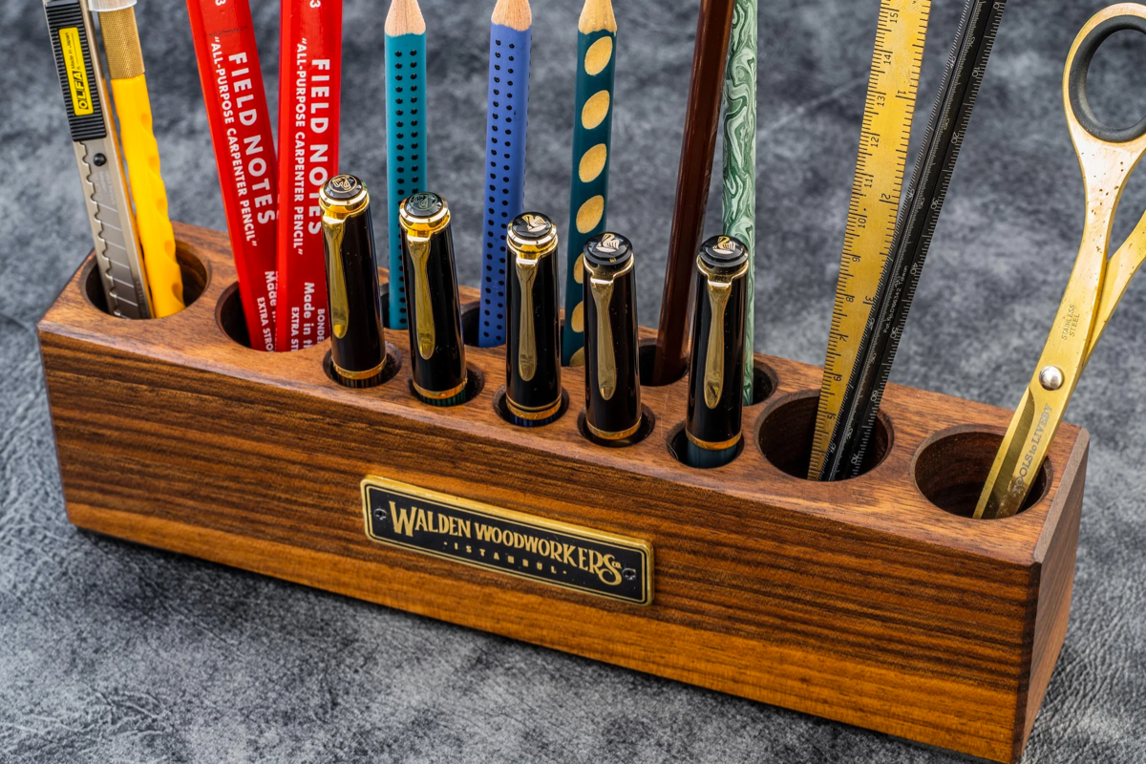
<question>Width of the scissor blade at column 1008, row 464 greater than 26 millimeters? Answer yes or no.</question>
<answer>no</answer>
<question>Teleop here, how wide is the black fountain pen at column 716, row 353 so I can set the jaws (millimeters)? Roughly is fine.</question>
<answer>Looks like 12 millimeters.</answer>
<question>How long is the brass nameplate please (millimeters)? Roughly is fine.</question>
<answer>Roughly 77 millimeters at its longest.</answer>
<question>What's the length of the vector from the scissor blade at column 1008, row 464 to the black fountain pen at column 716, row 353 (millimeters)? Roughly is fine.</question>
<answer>About 79 millimeters.</answer>
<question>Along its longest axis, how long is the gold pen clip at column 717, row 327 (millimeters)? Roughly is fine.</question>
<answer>Roughly 41 millimeters.</answer>
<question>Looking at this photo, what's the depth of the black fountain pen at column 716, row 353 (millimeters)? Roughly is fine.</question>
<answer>Looks like 576 millimeters.</answer>
